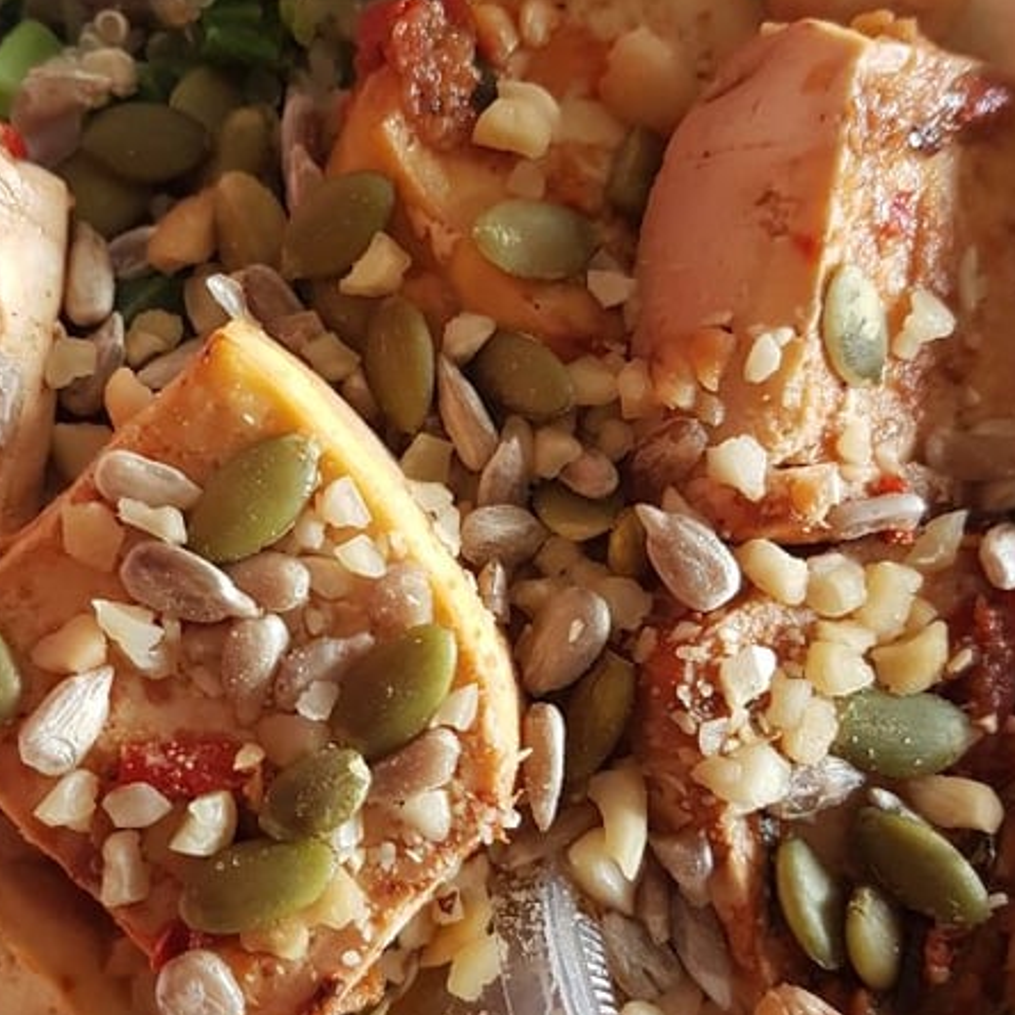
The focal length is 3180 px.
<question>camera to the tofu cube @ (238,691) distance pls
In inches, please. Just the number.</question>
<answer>9.4</answer>
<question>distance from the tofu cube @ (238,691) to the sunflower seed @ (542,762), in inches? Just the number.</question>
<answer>1.0</answer>
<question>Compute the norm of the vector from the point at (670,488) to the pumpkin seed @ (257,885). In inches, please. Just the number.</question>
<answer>1.8</answer>
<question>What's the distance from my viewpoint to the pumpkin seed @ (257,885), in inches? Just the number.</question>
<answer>9.3</answer>
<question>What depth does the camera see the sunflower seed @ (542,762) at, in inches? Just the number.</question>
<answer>9.6</answer>
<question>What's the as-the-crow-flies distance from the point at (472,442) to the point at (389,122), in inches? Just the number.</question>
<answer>1.1</answer>
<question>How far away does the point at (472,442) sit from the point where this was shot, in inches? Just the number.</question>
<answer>9.9</answer>
